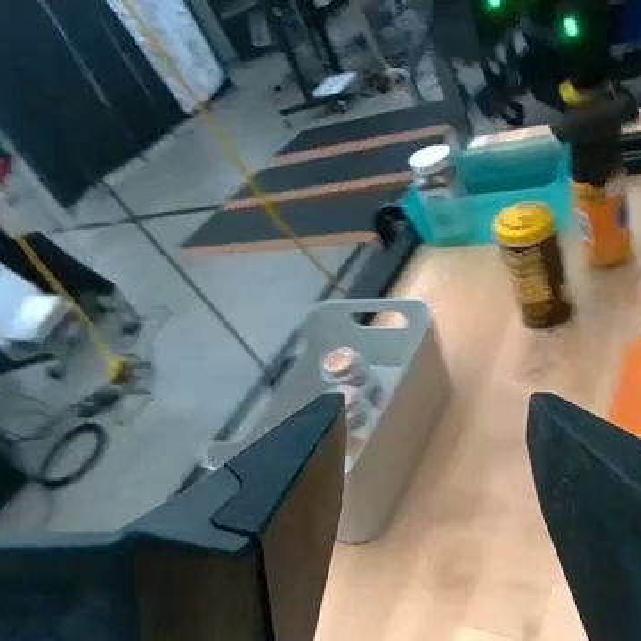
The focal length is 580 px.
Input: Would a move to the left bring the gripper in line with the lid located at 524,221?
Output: no
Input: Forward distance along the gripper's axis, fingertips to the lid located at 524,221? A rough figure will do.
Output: Roughly 38 centimeters ahead of the tips.
